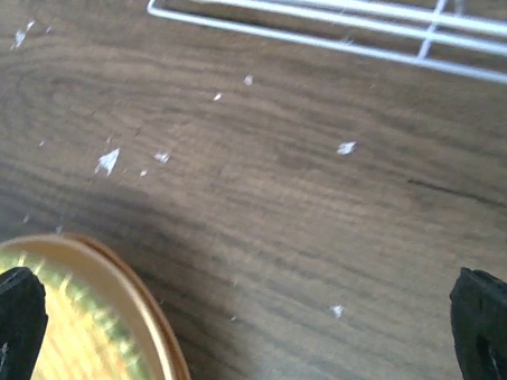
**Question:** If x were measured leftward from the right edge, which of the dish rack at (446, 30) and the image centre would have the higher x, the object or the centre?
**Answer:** The centre

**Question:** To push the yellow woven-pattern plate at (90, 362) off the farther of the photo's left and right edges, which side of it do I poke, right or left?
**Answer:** Left

